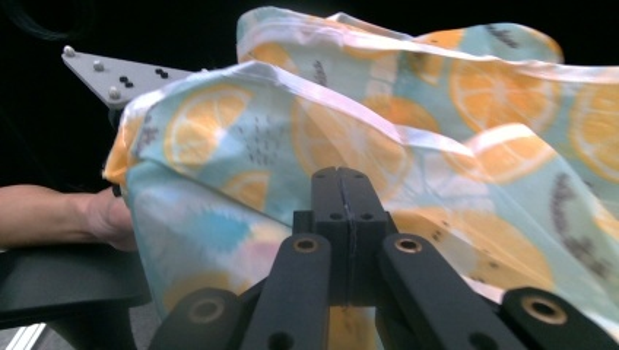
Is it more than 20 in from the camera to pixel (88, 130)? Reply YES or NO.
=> YES
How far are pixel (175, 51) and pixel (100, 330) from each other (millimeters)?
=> 960 mm
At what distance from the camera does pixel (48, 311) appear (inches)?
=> 11.3 in
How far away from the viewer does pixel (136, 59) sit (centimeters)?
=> 108.0 cm
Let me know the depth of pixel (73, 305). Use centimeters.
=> 28.8 cm
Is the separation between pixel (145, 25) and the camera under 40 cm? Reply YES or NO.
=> NO
